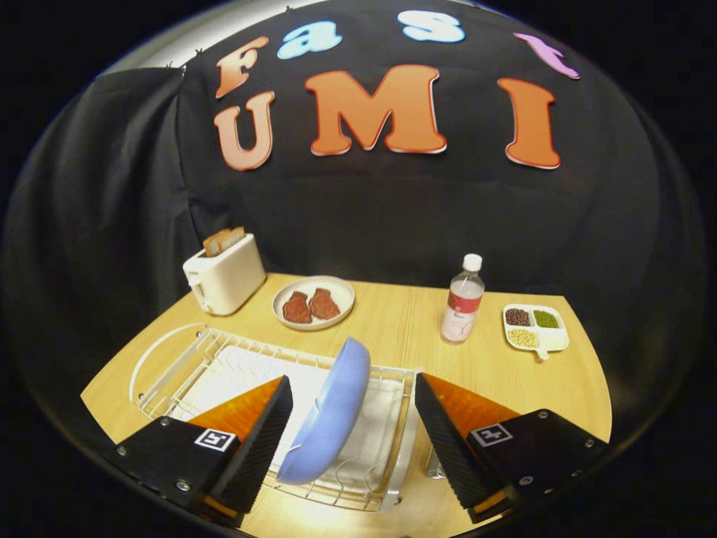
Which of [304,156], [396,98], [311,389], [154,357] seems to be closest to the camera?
[311,389]

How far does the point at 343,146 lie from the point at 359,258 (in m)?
0.369

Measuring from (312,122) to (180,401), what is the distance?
31.39 inches

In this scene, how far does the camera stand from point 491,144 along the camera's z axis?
1.478ft

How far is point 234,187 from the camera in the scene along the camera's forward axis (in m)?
0.726

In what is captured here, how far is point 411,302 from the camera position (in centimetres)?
55.1

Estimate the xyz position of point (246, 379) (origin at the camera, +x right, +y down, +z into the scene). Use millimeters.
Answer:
(-191, 214, 346)

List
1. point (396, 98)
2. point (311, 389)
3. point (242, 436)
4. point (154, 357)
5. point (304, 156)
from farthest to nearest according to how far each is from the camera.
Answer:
point (304, 156) > point (396, 98) > point (154, 357) > point (311, 389) > point (242, 436)

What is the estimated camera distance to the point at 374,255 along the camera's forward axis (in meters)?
0.695

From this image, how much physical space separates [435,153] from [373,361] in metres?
0.539

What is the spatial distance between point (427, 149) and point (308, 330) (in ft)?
1.804

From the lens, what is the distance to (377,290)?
24.06 inches

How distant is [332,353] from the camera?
0.420 meters

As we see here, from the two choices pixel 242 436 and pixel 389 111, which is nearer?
pixel 242 436

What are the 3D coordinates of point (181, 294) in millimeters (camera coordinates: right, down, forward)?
(-767, 117, 861)

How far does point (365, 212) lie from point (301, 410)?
0.547m

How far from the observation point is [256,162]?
25.89 inches

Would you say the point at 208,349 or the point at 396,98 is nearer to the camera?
the point at 208,349

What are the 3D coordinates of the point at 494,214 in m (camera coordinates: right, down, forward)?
(0.340, -0.161, 0.534)

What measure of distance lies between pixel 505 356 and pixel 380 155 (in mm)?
581

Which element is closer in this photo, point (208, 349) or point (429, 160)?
point (208, 349)

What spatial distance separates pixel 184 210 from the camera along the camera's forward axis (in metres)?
0.794

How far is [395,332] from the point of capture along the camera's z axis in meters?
0.464
